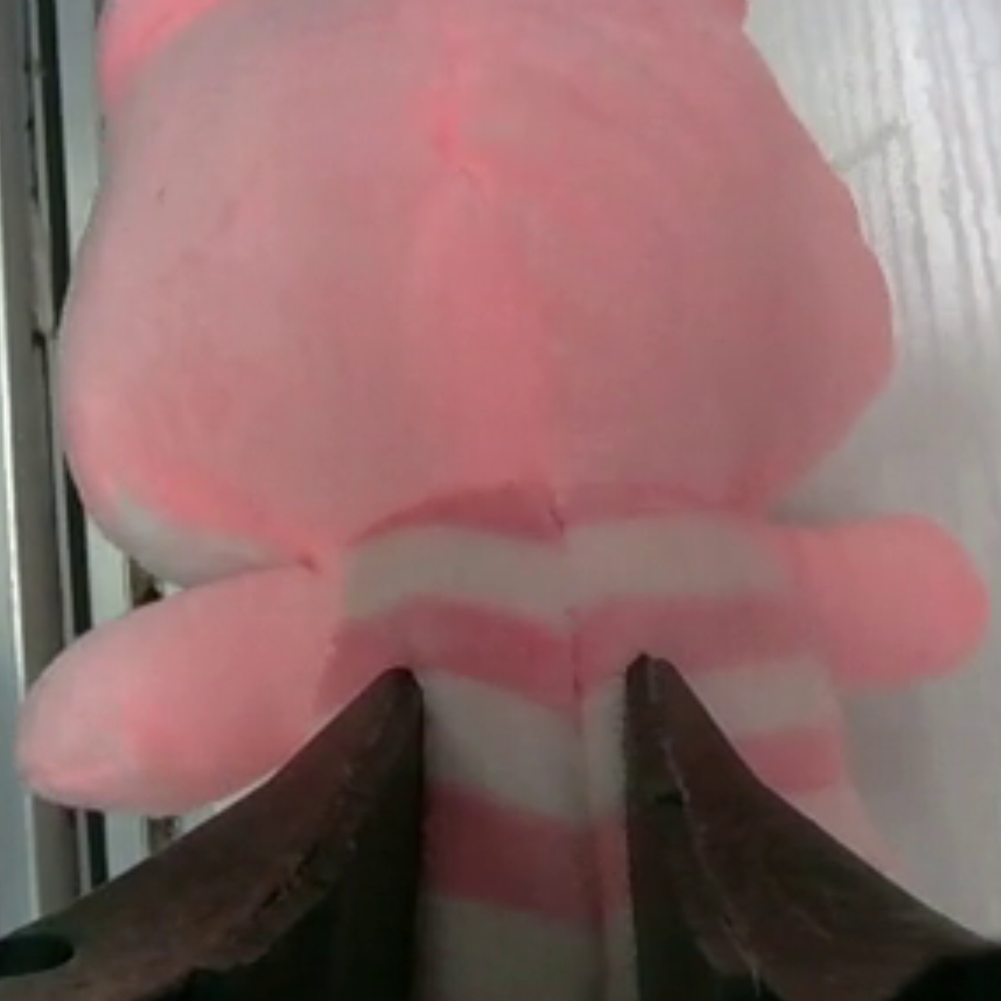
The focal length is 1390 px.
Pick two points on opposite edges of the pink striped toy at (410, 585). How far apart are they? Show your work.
Actual size ≈ 10.2 cm
Edges: (29, 707), (819, 456)
Size in pixels = √((819 − 29)² + (707 − 456)²) = 829 px
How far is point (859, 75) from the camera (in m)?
0.286
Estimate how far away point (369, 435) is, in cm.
15.7
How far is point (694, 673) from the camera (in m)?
0.148
